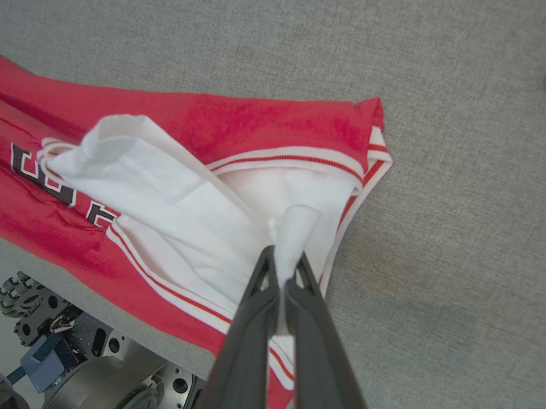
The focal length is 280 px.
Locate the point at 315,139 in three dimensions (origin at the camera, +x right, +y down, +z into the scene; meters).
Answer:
(0.021, -0.032, 0.143)

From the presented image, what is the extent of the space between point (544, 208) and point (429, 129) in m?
0.070

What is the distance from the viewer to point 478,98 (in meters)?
0.142

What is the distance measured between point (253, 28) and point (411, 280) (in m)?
0.170

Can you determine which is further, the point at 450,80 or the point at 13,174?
the point at 13,174

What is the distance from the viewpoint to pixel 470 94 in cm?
14.3

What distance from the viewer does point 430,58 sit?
148 millimetres

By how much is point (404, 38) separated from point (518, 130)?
0.245ft

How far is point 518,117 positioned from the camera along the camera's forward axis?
13.8 cm

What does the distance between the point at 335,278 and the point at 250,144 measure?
0.295 feet

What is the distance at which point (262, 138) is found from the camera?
152 millimetres

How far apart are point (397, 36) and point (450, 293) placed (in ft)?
0.461

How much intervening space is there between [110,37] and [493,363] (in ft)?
1.008

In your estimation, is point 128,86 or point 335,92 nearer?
point 335,92

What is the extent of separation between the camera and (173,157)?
0.353 feet

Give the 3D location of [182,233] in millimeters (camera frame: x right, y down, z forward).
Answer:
(-37, 12, 115)

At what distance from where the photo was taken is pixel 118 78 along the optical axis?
0.192m

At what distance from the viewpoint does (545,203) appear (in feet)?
0.445

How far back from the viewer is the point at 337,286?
160mm

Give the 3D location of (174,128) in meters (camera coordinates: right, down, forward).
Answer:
(-0.058, -0.045, 0.168)

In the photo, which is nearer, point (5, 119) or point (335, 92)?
point (335, 92)
